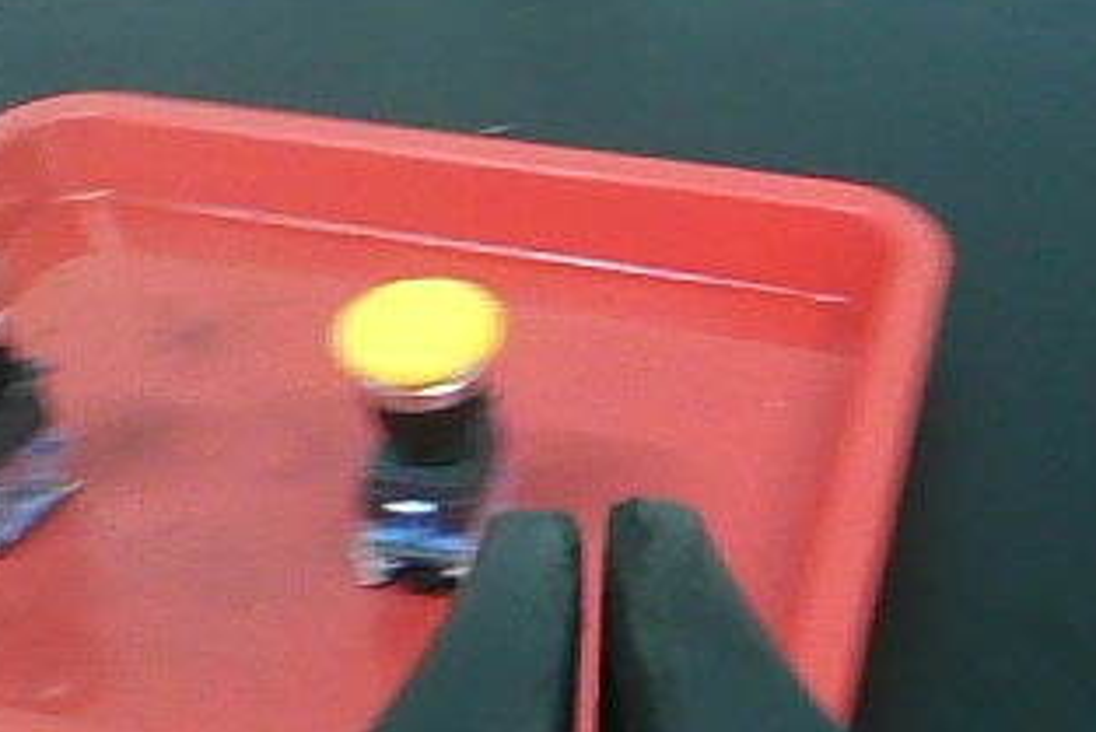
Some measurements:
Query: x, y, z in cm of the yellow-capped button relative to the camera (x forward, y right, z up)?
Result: (41.6, -3.9, -3.1)
